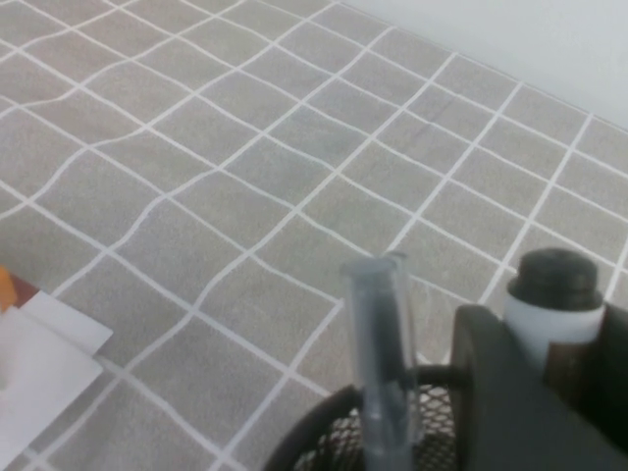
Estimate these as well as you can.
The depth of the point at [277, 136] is 31cm.
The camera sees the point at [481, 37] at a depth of 40cm.
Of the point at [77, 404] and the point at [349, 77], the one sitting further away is the point at [349, 77].
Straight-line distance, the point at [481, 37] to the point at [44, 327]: 33cm.
